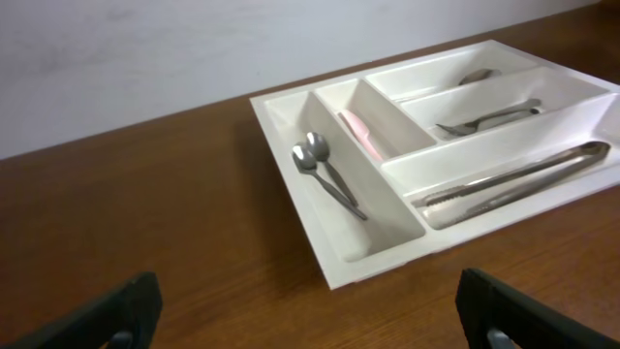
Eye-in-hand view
I want to know how far the spot at (356, 188) is from the camera. Give it in cm.
36.1cm
Please tell me the depth of the spot at (569, 83) as seen from the camera. Give it in cm.
43.0cm
Tell me the distance from the viewpoint to the spot at (211, 123). Give it in cm.
52.9cm
